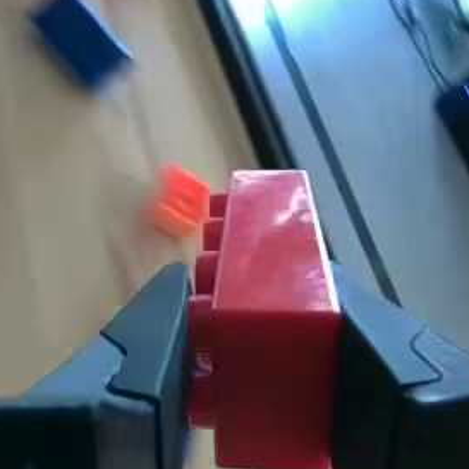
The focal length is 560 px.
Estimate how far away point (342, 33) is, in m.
2.560
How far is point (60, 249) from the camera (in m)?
0.301
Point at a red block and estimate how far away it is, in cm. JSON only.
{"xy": [263, 251], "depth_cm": 9.9}
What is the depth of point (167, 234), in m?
0.345
